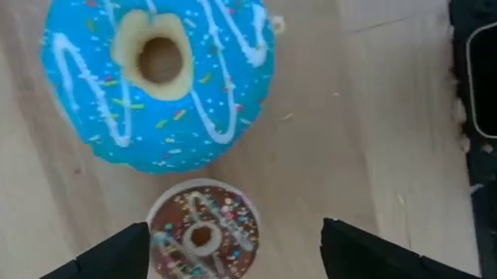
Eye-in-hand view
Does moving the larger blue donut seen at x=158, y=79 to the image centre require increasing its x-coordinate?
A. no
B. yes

B

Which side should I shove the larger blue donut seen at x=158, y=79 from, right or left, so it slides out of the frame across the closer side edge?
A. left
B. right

B

